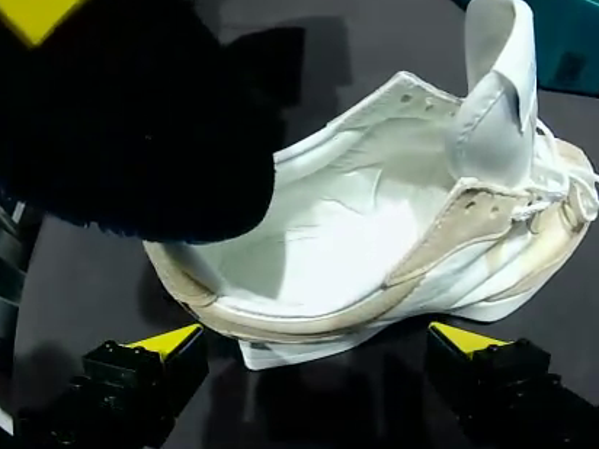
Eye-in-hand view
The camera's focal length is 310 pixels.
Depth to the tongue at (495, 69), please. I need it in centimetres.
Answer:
around 6 cm
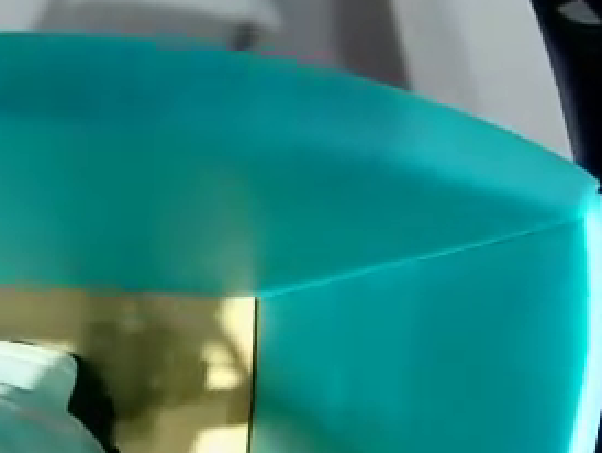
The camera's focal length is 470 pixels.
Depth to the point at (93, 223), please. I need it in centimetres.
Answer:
around 7 cm
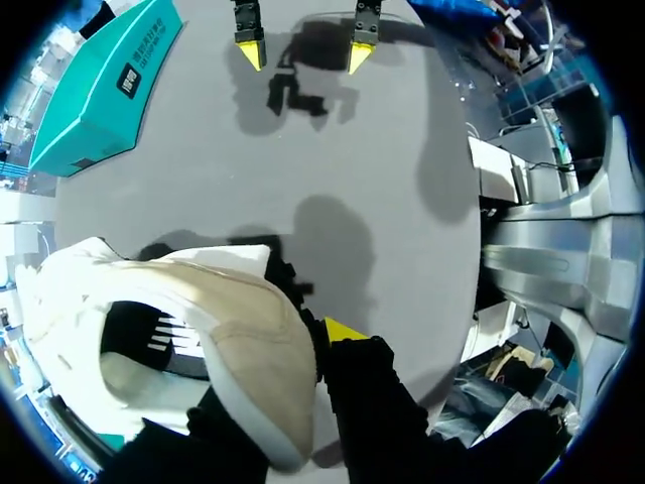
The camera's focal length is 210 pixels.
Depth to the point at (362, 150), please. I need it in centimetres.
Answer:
around 28 cm
